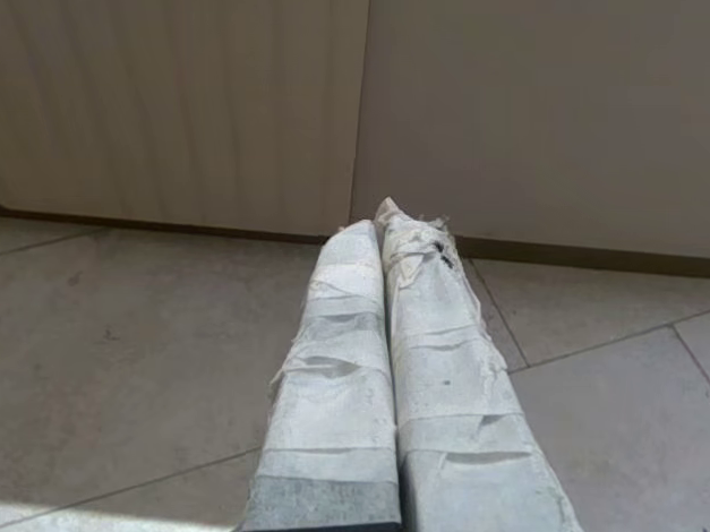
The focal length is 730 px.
**Question:** Distance, pixel <693, 388> to the tiles at <48, 367>, in meters? Answer in JSON.
**Answer:** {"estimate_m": 0.73}

**Question:** Along the viewing direction, how far away is pixel <50, 457>, in meters? Answer in JSON.
**Answer:** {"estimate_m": 0.73}

**Question:** Which is closer to the camera if you compare the tiles at <48, 367> and the cabinet at <136, 40>? Answer in JSON.
**Answer:** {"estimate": "cabinet"}

**Question:** how far apart the cabinet at <136, 40> and pixel <268, 264>
I need it in meters. Answer in JSON.
**Answer:** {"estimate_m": 0.33}

**Question:** What depth would a depth sensor at the camera report for pixel <689, 282>, in meters? Answer in JSON.
**Answer:** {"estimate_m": 0.93}

**Question:** farther from camera: pixel <61, 443> or pixel <58, 5>? Answer in JSON.
**Answer:** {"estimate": "pixel <61, 443>"}

**Question:** Measure the straight-line distance from pixel <58, 5> to pixel <50, 457>. I need it in meters. Answer in JSON.
**Answer:** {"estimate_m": 0.44}

**Question:** Estimate depth: pixel <574, 477>. I need it in meters. Answer in JSON.
**Answer:** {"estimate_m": 0.77}

